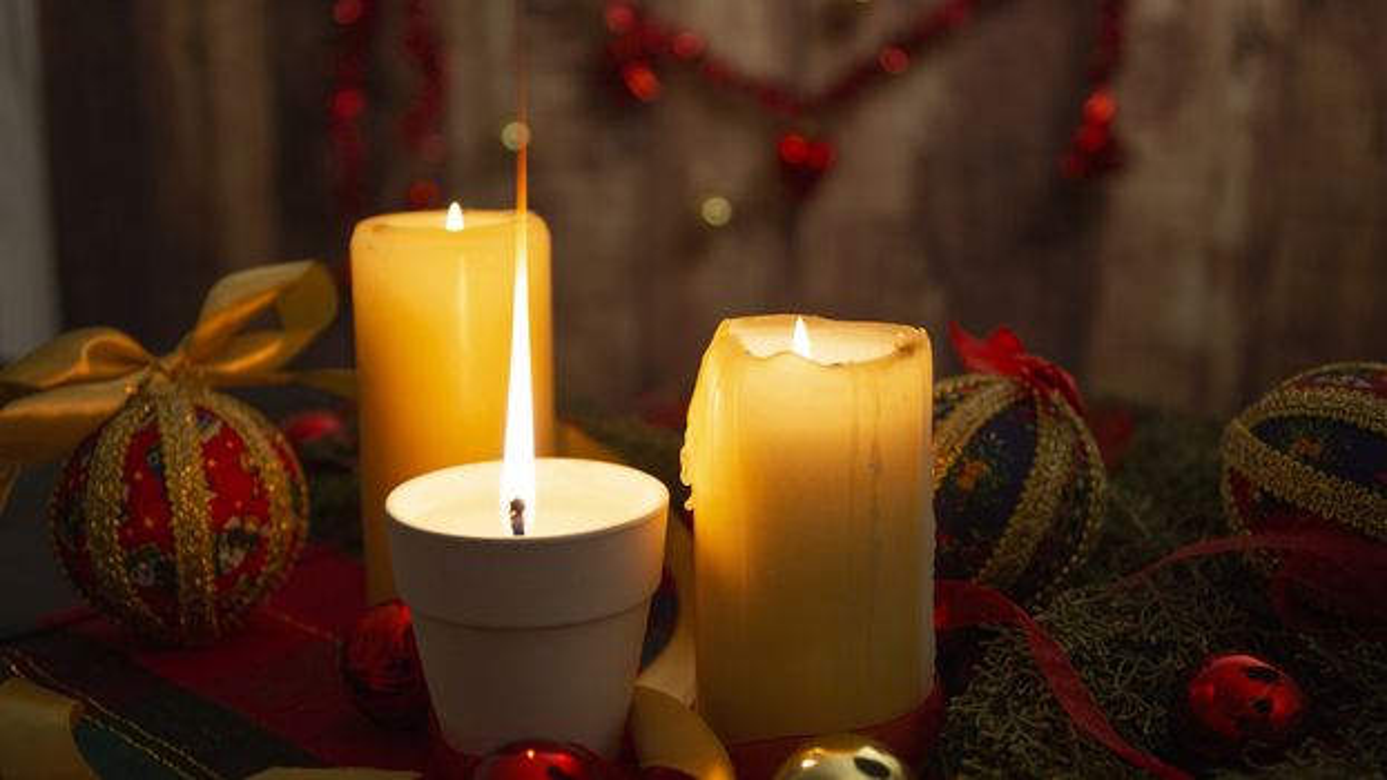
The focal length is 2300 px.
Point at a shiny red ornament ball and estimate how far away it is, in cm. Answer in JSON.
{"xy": [1238, 707], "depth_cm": 61.6}
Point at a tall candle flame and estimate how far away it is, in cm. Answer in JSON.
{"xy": [520, 379], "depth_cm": 63.8}
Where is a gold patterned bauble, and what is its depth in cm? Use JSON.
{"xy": [179, 513], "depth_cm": 71.7}
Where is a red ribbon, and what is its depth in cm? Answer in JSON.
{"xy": [1013, 362], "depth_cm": 74.4}
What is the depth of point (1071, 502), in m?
0.712
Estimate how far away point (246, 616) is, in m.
0.746
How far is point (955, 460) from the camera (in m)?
0.712
